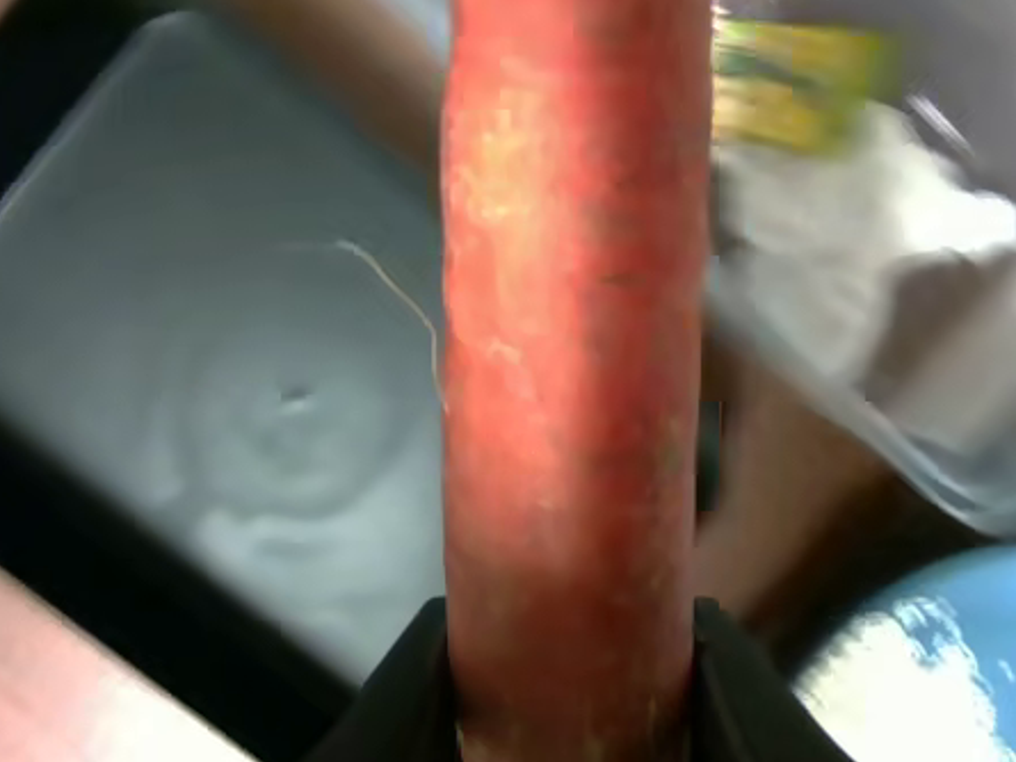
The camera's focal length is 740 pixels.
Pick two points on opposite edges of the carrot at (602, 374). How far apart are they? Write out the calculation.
Actual span ≈ 2.6 cm
Edge pixels: (444, 374), (699, 374)
Span in pixels = 699 - 444 = 255 px
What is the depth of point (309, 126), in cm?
26.6
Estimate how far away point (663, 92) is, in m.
0.07
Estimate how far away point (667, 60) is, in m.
0.07
